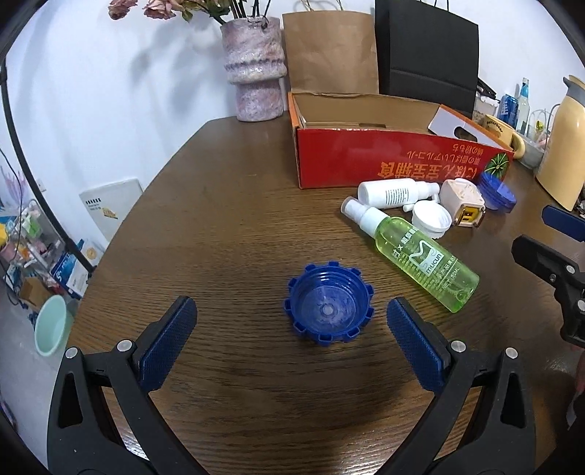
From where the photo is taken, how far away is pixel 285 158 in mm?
299

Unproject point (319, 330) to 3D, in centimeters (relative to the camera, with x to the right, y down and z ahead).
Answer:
(1.7, 5.9, 12.4)

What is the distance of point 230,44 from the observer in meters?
0.311

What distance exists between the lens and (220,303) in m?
0.150

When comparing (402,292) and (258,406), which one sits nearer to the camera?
(258,406)

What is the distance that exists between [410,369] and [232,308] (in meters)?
0.126

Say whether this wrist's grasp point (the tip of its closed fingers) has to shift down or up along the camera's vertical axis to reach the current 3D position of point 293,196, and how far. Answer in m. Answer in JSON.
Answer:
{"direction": "up", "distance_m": 0.071}

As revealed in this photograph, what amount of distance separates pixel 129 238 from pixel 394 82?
1.765 ft

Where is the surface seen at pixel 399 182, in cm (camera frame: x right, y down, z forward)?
(10.5, -4.7, 19.7)

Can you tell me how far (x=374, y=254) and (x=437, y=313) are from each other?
7.0 centimetres

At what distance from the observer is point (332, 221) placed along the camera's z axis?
8.00 inches

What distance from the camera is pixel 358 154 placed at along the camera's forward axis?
0.208 m

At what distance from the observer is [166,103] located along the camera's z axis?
1.588 ft

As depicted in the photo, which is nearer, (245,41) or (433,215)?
(433,215)

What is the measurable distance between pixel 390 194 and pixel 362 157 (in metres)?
0.049

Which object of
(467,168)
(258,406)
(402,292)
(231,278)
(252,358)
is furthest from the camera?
(467,168)

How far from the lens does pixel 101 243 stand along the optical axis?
34.79 inches

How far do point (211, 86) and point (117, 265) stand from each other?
499 mm

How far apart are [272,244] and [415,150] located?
6.94 inches

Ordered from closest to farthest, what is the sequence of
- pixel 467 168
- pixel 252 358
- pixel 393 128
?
pixel 252 358 < pixel 467 168 < pixel 393 128

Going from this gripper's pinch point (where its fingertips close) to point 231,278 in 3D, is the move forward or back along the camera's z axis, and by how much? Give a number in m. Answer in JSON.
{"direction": "forward", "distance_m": 0.035}

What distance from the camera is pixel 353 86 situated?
0.407 meters

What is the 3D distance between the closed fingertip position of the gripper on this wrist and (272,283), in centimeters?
3.3

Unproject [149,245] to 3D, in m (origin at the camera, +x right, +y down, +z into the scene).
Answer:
(-0.143, 0.014, 0.196)

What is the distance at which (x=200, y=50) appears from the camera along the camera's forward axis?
1.288 feet

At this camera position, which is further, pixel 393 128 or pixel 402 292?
pixel 393 128

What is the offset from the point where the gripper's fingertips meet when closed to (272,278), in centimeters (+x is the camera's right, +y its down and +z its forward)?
(-1.3, 0.0, 3.3)
